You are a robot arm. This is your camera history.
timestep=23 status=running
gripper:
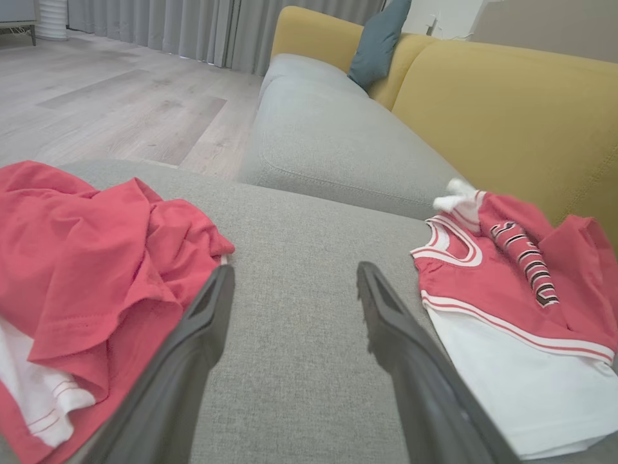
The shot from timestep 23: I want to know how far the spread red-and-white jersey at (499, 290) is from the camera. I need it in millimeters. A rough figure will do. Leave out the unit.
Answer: 308
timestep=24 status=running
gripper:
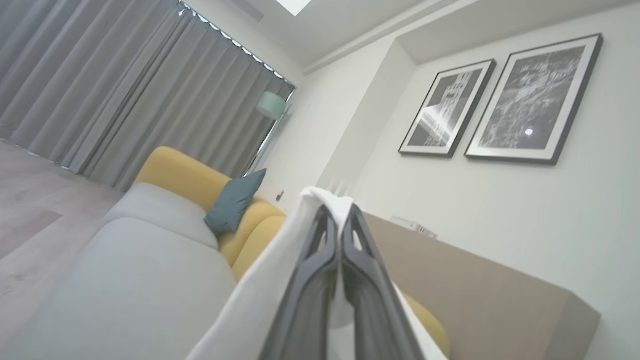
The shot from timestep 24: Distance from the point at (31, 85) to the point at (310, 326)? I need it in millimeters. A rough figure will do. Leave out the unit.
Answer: 3931
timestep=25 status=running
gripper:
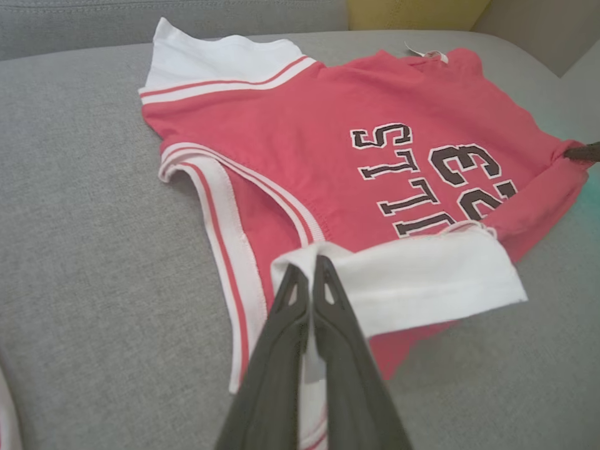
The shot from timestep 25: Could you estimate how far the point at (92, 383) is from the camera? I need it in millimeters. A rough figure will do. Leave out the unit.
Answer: 133
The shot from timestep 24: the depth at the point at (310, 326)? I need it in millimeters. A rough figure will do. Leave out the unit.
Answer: 65
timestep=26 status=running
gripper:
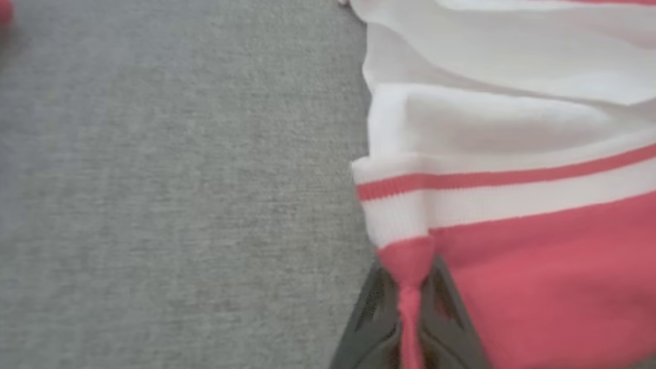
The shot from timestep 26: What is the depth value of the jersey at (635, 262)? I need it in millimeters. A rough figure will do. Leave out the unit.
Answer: 87
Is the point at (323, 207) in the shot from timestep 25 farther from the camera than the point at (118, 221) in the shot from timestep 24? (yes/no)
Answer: no
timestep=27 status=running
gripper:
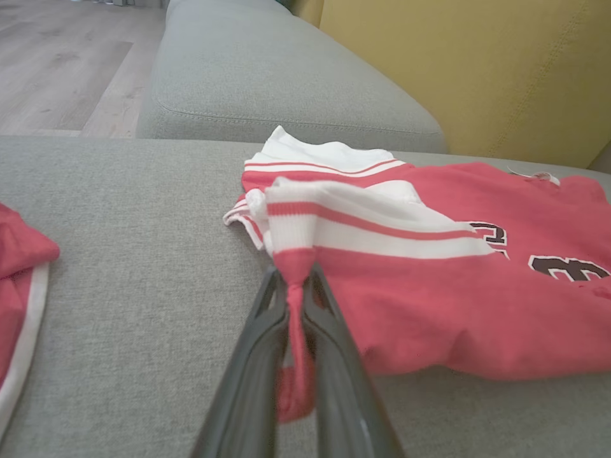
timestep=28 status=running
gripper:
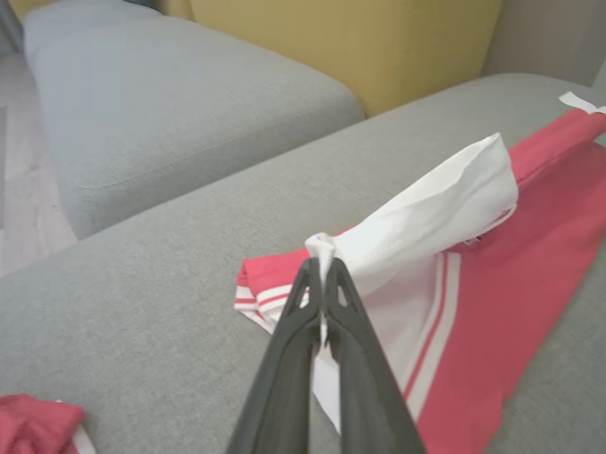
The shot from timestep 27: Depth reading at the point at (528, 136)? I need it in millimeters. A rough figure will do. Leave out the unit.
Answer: 565
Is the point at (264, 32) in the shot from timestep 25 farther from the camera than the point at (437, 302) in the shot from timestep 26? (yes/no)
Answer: yes
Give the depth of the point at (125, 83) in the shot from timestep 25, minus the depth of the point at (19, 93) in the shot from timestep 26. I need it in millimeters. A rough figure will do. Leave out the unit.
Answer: 103
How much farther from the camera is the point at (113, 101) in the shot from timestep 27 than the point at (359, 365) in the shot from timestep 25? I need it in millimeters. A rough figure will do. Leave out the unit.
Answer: 1104
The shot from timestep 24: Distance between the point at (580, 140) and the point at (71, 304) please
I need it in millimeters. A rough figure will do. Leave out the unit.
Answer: 1606
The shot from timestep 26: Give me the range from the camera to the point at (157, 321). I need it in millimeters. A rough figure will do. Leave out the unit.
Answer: 96
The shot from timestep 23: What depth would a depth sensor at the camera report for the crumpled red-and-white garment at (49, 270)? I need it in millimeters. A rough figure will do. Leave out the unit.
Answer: 166
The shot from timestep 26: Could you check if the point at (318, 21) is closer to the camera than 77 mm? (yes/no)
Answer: no
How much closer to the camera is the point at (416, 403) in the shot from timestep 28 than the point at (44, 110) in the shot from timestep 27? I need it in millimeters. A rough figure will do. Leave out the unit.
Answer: 869
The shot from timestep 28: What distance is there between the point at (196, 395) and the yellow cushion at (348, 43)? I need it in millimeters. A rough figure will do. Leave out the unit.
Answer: 687
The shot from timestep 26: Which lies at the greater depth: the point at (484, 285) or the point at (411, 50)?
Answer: point at (411, 50)
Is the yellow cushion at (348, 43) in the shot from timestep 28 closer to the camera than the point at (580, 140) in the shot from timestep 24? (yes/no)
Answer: yes
